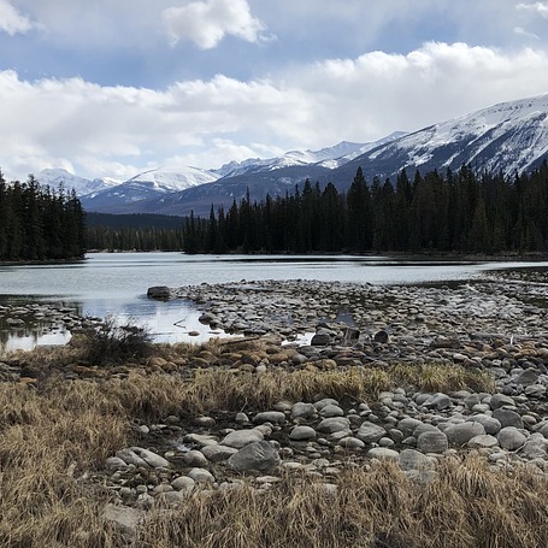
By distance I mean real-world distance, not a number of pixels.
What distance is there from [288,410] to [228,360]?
4.20 metres

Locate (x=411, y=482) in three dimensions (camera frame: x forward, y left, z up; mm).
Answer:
(4326, -1067, -1618)

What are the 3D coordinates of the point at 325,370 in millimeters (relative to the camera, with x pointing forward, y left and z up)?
(10033, -931, -1722)

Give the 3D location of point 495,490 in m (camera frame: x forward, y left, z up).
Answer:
(3.95, -1.58, -1.55)

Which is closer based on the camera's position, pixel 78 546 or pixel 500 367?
pixel 78 546

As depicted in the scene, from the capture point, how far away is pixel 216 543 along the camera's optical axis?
363cm

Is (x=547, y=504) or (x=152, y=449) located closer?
(x=547, y=504)

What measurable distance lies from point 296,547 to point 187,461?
7.16 ft

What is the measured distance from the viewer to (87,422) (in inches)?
240

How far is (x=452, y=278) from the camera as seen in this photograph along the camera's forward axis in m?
42.1

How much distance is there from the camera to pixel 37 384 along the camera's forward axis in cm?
855

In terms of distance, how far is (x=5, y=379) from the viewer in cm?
945

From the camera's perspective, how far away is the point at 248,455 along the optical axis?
17.6 ft

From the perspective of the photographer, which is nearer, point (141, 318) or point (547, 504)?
point (547, 504)

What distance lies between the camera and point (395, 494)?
4.08 metres

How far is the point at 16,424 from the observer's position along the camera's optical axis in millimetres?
6068

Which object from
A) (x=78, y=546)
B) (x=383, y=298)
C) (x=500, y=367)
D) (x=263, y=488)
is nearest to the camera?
(x=78, y=546)

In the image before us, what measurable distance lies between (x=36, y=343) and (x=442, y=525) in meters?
14.6

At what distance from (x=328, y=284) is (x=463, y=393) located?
28247mm

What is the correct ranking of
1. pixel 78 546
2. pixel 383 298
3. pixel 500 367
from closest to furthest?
pixel 78 546
pixel 500 367
pixel 383 298

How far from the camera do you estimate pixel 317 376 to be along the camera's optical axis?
847cm

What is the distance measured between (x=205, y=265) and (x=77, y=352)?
65.8 metres

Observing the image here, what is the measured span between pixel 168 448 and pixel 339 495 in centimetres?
257
